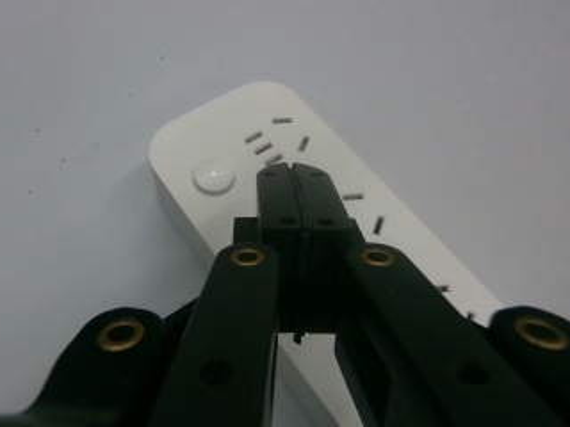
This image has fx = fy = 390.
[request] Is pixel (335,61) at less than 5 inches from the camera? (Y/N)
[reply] N
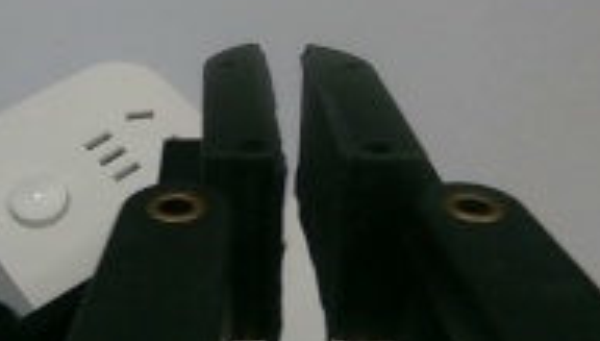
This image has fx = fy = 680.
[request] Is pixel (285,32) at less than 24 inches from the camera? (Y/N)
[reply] Y
